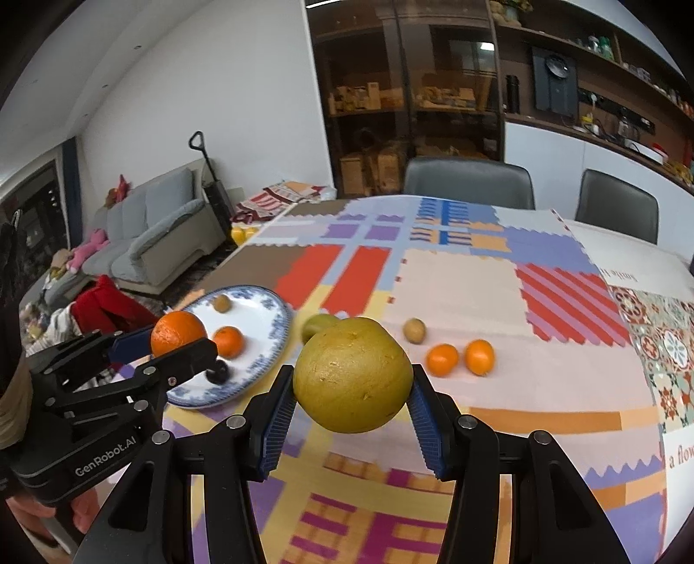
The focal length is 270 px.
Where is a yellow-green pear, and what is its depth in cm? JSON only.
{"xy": [352, 381], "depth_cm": 9.0}
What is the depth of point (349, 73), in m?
1.019
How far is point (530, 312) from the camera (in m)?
0.297
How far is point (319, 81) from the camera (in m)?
0.958
